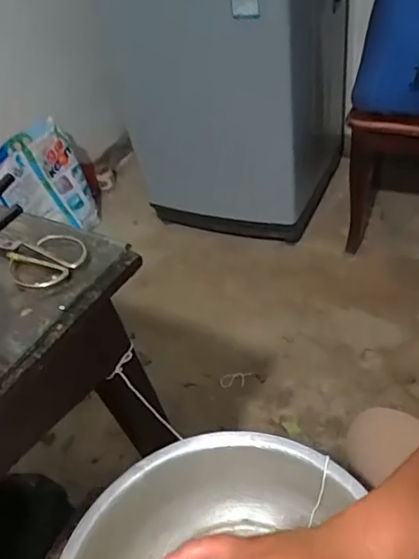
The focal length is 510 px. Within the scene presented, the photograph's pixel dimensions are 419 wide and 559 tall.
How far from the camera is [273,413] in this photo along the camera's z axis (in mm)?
1274

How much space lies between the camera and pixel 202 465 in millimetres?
589

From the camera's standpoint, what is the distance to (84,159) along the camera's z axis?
7.172 feet

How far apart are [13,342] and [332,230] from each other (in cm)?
140.6

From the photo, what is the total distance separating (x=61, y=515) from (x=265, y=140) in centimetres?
111.5

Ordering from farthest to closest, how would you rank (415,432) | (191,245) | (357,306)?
(191,245), (357,306), (415,432)

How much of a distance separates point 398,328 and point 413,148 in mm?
480

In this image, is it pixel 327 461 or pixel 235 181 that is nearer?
pixel 327 461

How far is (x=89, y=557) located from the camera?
0.549m

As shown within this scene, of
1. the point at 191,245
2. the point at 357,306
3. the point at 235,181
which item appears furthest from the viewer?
the point at 191,245

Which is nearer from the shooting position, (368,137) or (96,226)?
(368,137)

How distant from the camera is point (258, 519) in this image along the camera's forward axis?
61.0 centimetres

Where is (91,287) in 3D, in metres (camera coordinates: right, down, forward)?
(-0.117, 0.011, 0.521)

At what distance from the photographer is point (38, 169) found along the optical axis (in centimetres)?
185.9

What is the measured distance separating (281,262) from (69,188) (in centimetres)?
85.9

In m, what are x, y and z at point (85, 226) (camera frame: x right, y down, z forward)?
(-0.458, -0.189, 1.988)

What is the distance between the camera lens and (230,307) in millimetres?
1490

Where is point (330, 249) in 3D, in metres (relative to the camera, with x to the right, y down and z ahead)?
(0.386, -0.089, 1.621)

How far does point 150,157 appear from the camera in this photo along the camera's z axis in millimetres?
1760

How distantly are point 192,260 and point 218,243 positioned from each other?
0.440 ft

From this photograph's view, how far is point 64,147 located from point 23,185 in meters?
0.197

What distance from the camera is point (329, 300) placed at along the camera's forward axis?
1.476 m
